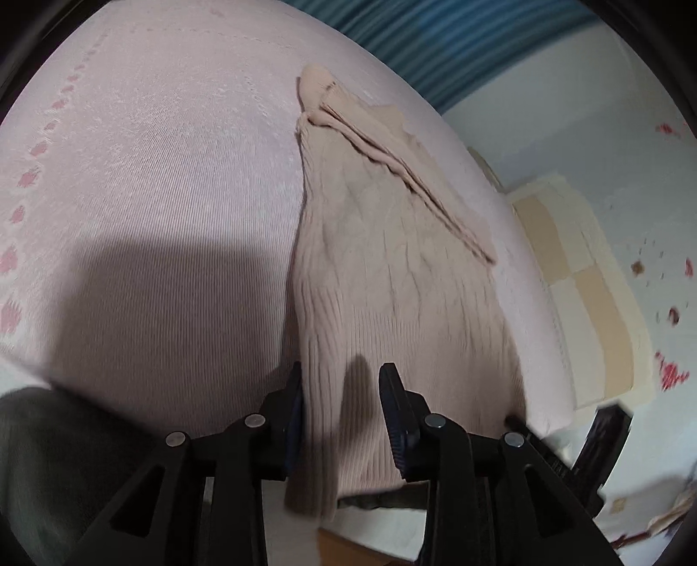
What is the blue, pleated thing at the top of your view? A curtain
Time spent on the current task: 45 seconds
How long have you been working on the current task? I have been working on it for 45 seconds.
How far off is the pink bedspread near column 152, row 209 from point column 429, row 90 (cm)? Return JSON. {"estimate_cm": 230.7}
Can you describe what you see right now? I see a beige ribbed piece of clothing lying on a pale pink bed cover, with black gripper fingers at its near edge and a patterned wall and blue curtain beyond.
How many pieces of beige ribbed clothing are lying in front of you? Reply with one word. One
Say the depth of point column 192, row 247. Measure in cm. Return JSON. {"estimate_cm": 12.1}
